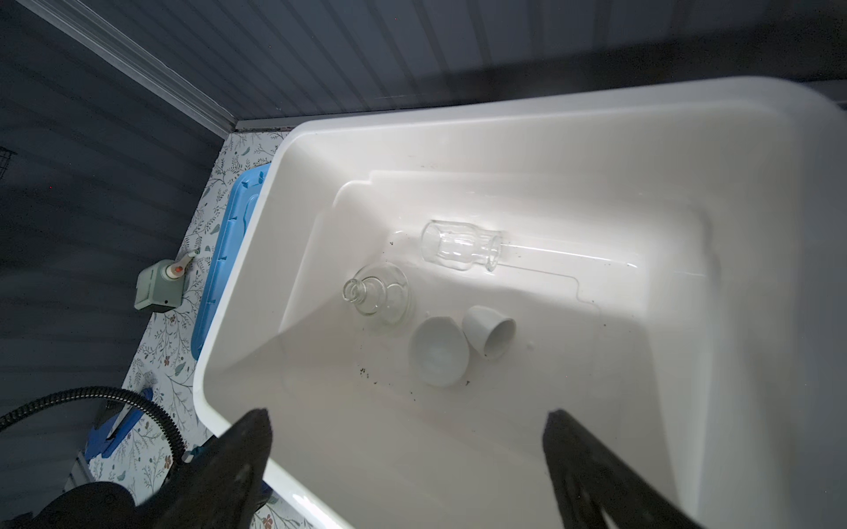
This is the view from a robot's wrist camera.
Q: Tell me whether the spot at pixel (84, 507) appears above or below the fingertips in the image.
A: below
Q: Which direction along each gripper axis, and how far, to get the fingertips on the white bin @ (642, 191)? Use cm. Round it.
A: right by 14, up by 4, forward by 11
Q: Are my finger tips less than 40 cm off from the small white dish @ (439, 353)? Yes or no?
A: yes
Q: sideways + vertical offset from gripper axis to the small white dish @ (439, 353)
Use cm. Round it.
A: right by 4, down by 13
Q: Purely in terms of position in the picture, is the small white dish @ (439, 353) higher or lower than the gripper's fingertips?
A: higher
